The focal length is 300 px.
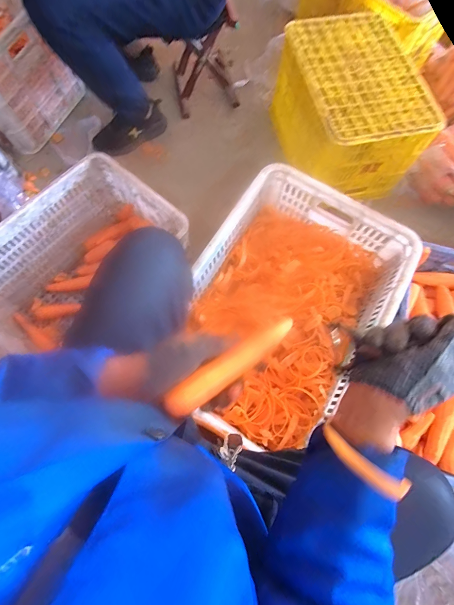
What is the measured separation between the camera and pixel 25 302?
3.046ft

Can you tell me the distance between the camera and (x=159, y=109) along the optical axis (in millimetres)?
1101

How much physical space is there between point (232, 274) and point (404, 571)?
0.633m

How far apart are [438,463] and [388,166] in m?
0.860

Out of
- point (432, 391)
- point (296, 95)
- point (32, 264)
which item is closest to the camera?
point (432, 391)

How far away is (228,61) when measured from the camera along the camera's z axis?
1320mm

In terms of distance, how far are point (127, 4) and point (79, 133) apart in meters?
0.512

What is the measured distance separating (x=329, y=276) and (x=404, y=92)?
649 millimetres

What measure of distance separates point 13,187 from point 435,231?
1528 millimetres

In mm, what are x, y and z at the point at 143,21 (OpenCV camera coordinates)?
(-227, -769, 800)

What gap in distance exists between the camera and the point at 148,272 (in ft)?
1.585

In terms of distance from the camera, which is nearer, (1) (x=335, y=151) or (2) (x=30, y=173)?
(1) (x=335, y=151)

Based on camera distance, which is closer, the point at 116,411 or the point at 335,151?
the point at 116,411

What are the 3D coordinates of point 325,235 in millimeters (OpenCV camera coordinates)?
(275, -188, 823)

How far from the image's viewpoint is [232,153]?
3.777 ft

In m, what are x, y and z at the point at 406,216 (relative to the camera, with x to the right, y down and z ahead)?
(0.694, -0.331, 1.133)

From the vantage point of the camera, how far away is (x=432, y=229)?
3.712 feet

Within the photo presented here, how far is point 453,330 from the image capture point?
0.295 m

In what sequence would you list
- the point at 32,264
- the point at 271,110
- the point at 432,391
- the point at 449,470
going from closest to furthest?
the point at 432,391, the point at 449,470, the point at 32,264, the point at 271,110

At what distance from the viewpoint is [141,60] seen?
1.191 m

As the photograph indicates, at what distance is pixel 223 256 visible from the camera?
0.764 metres

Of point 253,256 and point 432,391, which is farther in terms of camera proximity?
point 253,256

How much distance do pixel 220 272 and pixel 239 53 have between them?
1283 mm
